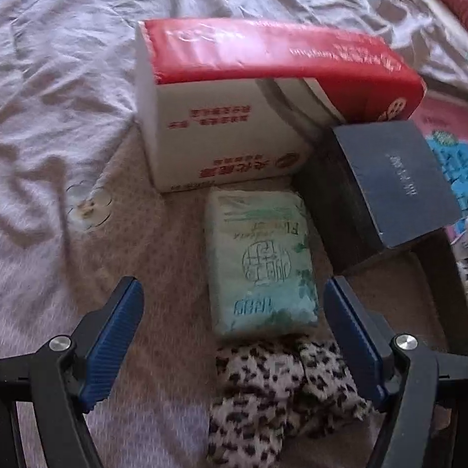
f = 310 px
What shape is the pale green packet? It is rectangular with slightly rounded corners.
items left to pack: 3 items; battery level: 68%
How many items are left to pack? 3 items
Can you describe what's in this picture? A gripper with two dark fingers is over a rumpled, light-coloured cloth holding a red and white box, a dark box, a pale green packet and a bunched animal-print fabric.
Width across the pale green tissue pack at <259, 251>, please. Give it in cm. about 5.2 centimetres
